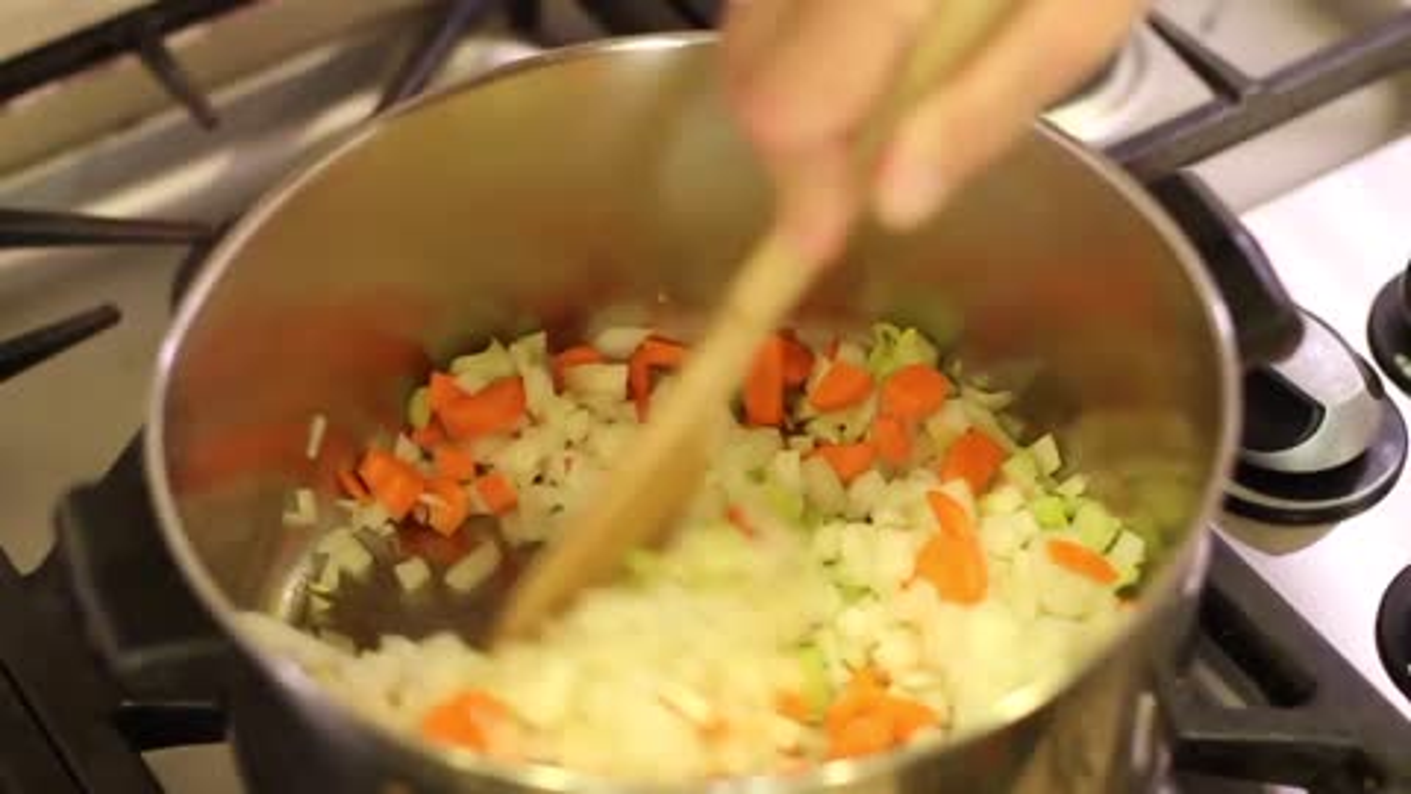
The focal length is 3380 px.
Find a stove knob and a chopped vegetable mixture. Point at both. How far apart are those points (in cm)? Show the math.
Stove knob: at (1312, 407), depth ≈ 74.4 cm
Chopped vegetable mixture: at (756, 580), depth ≈ 73.1 cm
Difference in the image plane ≈ 12.8 cm
Depth difference = 74.4 - 73.1 = 1.3 cm
Total distance = √(difference in the image plane² + depth difference²) = √(12.8² + 1.3²) = 12.9 cm
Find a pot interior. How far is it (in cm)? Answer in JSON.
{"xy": [645, 242], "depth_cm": 77.8}
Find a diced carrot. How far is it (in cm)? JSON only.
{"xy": [953, 554], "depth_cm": 72.9}
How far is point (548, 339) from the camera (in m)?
0.796
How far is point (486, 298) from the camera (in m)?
0.781
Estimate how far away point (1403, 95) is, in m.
0.859
